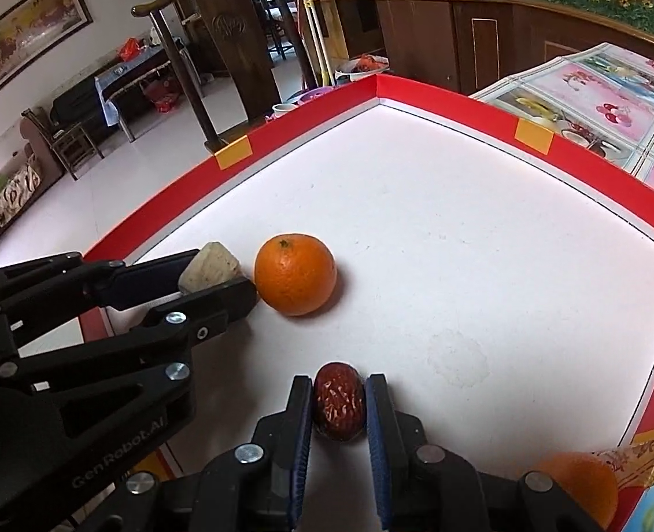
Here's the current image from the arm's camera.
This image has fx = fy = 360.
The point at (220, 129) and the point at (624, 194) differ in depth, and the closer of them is the point at (624, 194).
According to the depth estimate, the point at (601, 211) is 151 millimetres from the camera.
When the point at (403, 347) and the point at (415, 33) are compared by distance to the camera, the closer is the point at (403, 347).
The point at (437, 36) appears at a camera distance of 1133 millimetres.
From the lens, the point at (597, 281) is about 127 millimetres away.
